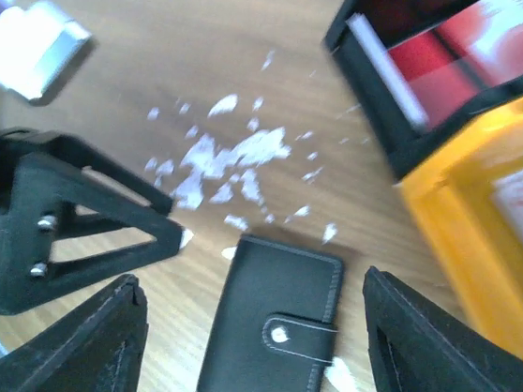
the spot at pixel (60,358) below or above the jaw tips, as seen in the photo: below
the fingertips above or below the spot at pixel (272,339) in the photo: above
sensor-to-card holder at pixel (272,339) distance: 216 millimetres
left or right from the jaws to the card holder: right
